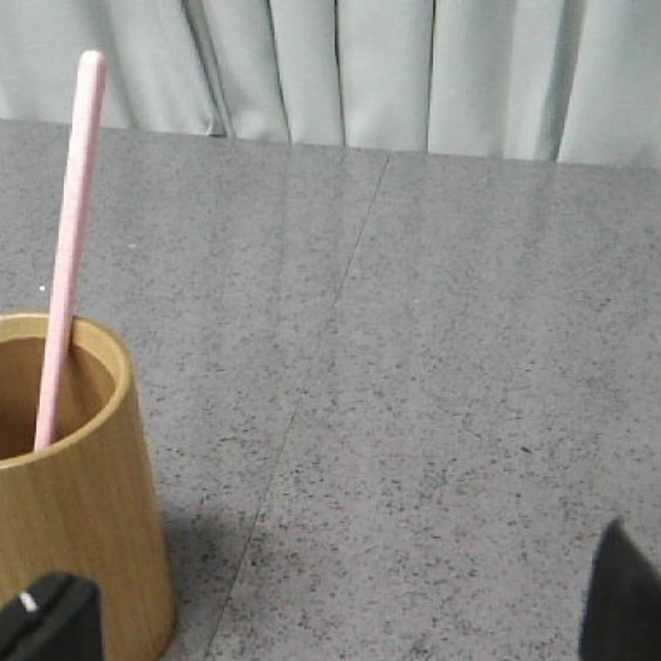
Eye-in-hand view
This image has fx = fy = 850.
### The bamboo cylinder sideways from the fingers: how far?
10cm to the left

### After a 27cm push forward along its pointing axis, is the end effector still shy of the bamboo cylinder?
no

